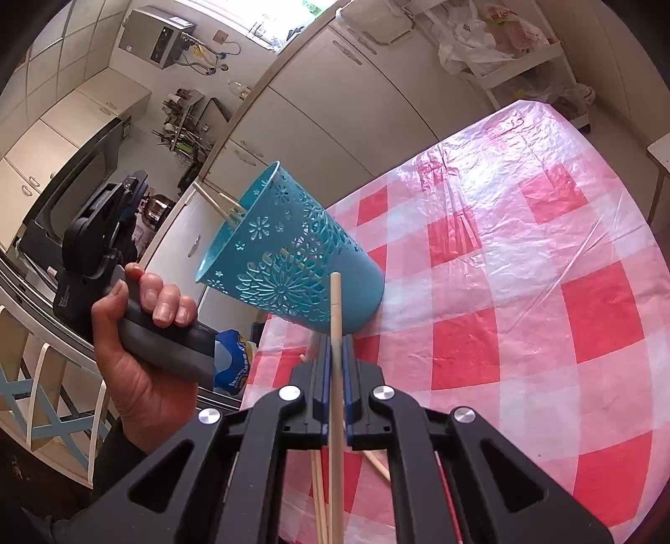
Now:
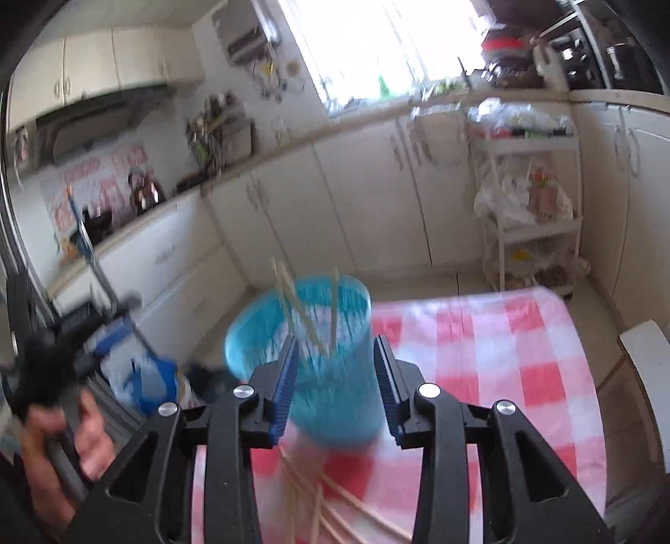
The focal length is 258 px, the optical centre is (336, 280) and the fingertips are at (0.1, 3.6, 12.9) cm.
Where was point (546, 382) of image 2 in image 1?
[556, 190]
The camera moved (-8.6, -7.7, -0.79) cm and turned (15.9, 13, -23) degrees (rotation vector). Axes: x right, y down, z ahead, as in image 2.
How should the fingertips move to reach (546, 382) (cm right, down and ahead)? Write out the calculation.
In image 1: (556, 190)
Lens distortion: too large to triangulate
Depth by eye: about 20.8 cm
Right of the camera: about 24.5 cm
Down from the camera: about 11.9 cm
Offset = (right, down, depth) - fingertips = (24.5, 11.9, 20.8) - (0.1, 3.6, 12.9) = (24.4, 8.3, 7.9) cm
Between the fingers? no
